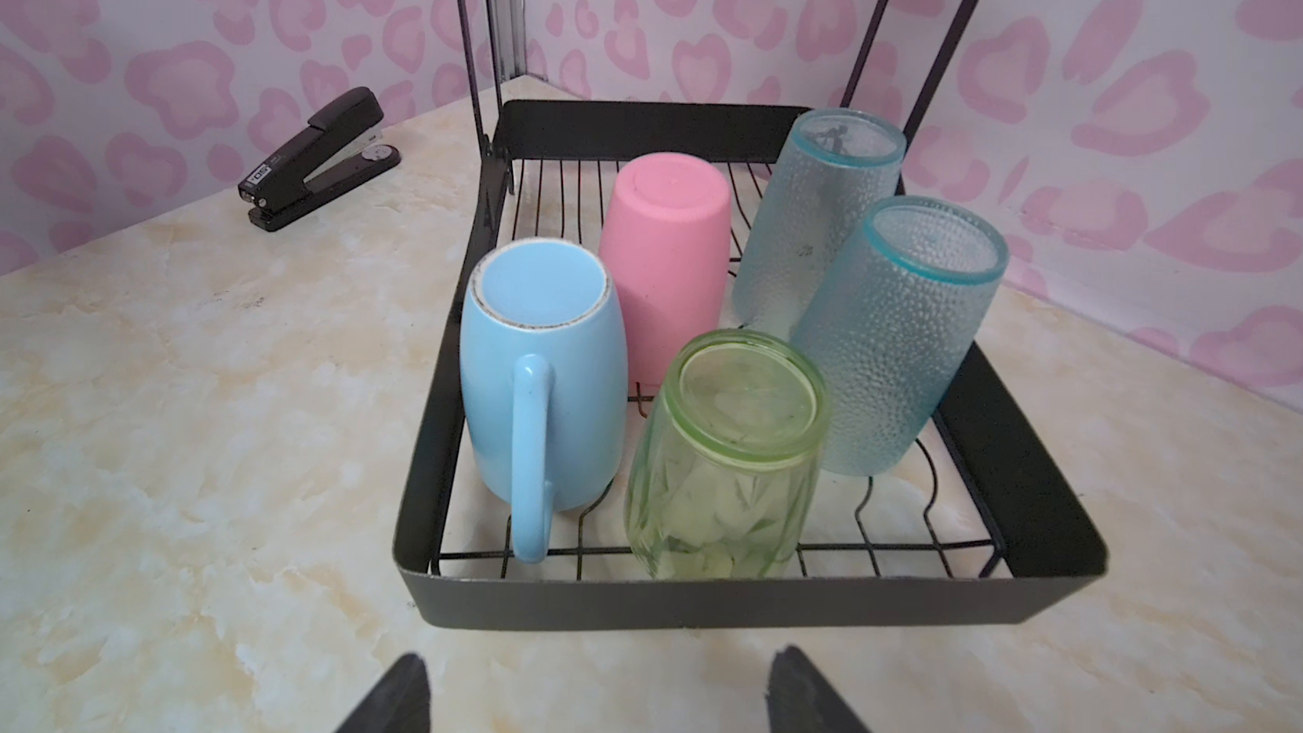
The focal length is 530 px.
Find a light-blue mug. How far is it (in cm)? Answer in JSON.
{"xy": [544, 331], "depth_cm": 19.6}
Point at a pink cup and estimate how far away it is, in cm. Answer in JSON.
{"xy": [664, 243], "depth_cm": 25.5}
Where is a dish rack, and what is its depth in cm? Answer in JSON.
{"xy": [962, 540], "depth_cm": 26.7}
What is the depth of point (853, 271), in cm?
23.2
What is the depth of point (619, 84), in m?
0.638
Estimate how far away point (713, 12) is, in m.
0.523
